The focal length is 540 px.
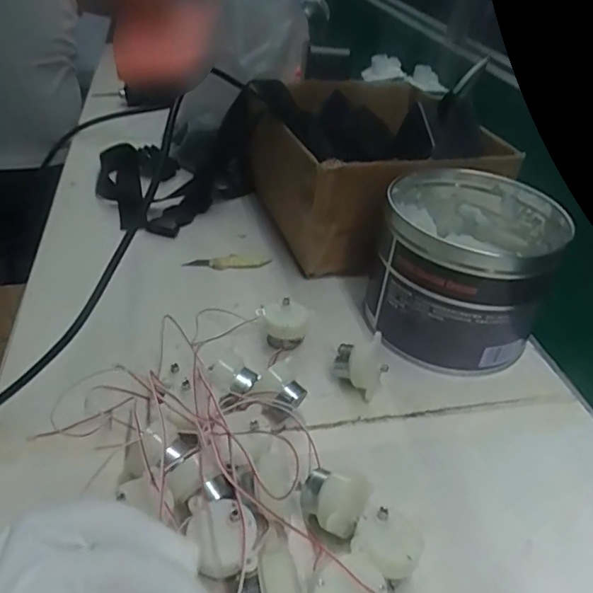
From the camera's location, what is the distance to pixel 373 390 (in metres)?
0.361

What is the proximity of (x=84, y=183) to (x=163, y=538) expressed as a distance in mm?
444

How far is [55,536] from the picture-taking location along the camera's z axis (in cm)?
18.8

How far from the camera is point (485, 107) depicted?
78.5 centimetres

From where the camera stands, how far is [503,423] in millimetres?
356

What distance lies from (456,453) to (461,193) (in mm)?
223

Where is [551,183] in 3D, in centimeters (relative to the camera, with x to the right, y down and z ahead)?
(37.2, -16.5, 78.9)

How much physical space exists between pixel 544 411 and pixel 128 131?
54.0 cm

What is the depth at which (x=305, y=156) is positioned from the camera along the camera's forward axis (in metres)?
0.425

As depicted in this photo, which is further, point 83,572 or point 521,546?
point 521,546

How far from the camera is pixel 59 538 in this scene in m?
0.188

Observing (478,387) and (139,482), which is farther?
(478,387)

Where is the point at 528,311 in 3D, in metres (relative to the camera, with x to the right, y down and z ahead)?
(0.159, 0.010, 0.370)

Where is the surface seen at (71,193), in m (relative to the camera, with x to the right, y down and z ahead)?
(-0.231, -0.106, 0.555)

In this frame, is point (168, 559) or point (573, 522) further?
point (573, 522)

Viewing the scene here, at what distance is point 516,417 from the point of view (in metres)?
0.362

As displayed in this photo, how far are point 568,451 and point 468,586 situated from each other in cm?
12.3

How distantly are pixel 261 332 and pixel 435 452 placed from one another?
0.149m

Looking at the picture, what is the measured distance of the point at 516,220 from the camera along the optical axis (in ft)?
1.419

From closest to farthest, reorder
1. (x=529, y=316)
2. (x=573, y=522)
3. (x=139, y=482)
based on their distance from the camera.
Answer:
(x=139, y=482)
(x=573, y=522)
(x=529, y=316)

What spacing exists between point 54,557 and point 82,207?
1.369 feet

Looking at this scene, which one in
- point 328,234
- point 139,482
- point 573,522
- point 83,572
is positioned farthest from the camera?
point 328,234

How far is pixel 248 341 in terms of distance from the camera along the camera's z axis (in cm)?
39.5
